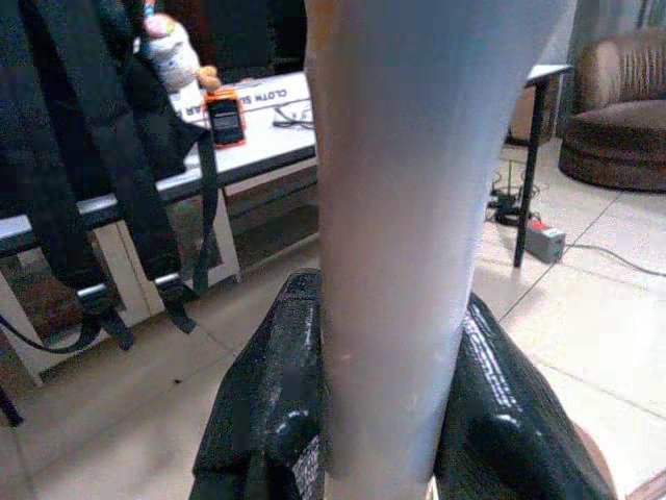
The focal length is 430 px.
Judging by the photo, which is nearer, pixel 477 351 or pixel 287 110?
pixel 477 351

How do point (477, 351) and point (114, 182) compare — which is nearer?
point (477, 351)

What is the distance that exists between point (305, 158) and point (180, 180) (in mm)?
199

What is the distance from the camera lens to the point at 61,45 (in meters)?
0.365

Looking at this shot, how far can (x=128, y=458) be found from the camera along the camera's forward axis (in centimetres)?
90.4

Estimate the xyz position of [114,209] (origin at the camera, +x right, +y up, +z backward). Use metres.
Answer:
(-0.264, 0.048, -0.500)

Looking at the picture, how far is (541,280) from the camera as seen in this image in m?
1.298

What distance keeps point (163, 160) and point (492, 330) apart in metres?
0.549

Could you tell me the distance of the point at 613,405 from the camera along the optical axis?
92.0cm

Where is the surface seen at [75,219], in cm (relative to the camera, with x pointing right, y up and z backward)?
(-25.8, 3.1, -41.4)

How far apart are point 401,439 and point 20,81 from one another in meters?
0.436

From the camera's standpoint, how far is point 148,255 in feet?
1.531

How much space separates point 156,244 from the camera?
0.466m

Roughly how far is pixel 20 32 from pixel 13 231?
0.203 meters

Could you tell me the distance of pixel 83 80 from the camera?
382 millimetres

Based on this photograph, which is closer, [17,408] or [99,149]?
[99,149]

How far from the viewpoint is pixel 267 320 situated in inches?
2.76
